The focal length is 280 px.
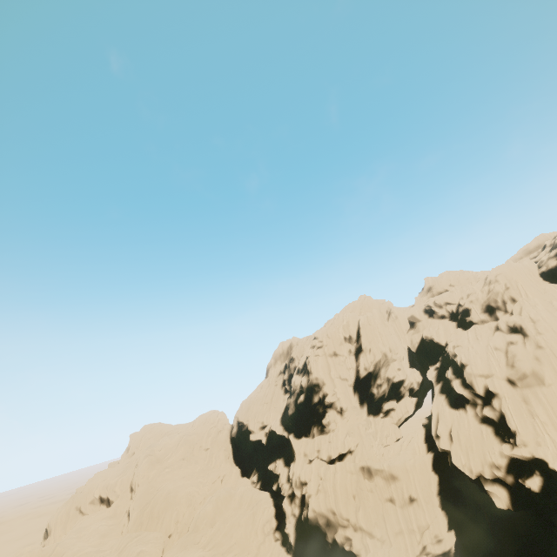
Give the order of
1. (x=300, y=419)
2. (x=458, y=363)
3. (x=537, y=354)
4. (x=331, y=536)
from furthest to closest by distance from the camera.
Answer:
(x=300, y=419)
(x=458, y=363)
(x=331, y=536)
(x=537, y=354)

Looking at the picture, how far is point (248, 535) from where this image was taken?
44188mm

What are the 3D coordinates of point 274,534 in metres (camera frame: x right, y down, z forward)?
(-0.63, 41.13, 44.69)

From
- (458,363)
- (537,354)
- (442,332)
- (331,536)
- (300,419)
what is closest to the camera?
(537,354)

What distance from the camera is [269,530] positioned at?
148 ft

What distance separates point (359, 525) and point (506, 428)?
22168 mm

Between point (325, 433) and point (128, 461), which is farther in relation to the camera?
point (128, 461)

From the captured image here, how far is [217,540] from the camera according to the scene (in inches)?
1695

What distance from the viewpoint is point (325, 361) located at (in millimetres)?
48375

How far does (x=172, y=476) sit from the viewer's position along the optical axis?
5569cm

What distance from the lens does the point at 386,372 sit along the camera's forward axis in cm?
5119

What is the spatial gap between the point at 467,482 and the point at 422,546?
31.9ft

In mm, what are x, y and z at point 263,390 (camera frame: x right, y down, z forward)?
(-3698, 27156, 67625)

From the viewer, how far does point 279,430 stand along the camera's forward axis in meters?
52.3

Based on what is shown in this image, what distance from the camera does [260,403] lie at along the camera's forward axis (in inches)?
2502

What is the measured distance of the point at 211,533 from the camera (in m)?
44.0

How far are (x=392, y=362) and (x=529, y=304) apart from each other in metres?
22.6

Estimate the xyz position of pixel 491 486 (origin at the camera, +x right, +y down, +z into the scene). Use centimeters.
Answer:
(2414, 2365, 3159)

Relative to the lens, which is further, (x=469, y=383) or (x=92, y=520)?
(x=92, y=520)

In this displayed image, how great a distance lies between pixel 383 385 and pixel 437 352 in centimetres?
1332

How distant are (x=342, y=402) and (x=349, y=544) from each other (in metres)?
17.2

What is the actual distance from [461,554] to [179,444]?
5333 centimetres

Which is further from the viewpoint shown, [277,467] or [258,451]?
[258,451]
